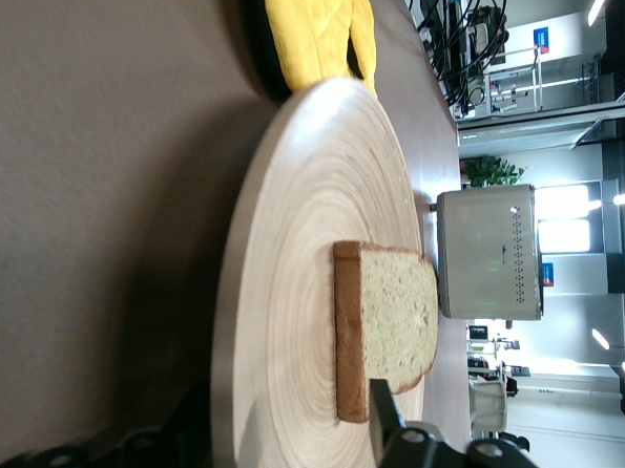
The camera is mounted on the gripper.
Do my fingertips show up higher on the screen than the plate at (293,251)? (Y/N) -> N
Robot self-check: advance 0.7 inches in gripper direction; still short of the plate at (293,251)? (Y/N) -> Y
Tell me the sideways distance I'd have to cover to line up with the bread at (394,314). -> Right: 6.7 centimeters
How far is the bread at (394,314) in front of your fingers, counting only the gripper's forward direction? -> 14.2 centimeters
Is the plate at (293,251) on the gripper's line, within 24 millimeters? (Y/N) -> N
